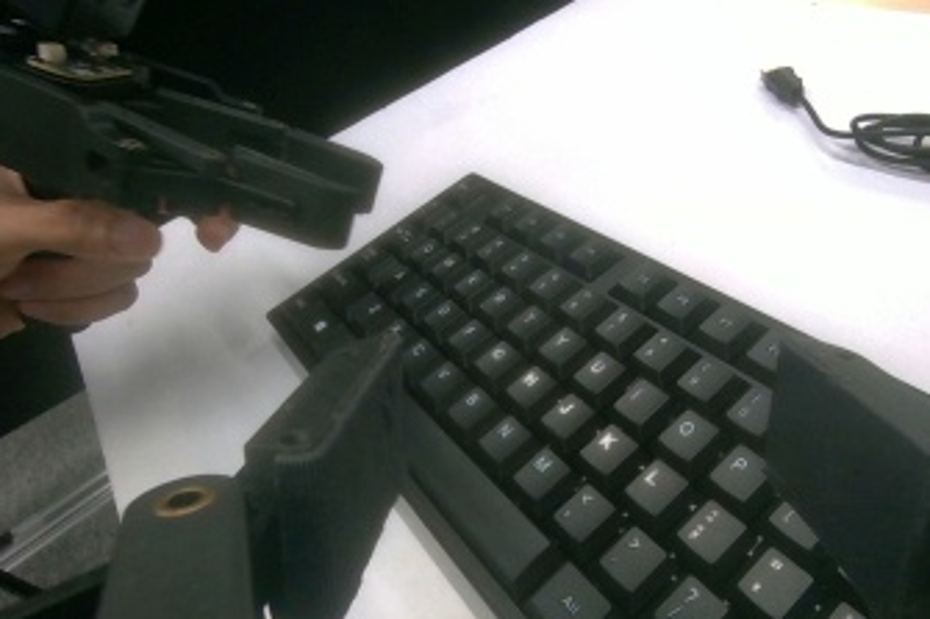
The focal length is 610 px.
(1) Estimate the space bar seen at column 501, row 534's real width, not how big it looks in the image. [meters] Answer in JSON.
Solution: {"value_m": 0.016}
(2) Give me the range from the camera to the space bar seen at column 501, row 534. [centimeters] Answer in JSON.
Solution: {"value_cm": 17.2}
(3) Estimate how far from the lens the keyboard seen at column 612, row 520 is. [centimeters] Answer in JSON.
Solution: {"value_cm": 16.6}
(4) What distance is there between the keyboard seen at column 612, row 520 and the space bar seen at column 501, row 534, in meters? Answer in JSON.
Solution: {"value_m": 0.032}
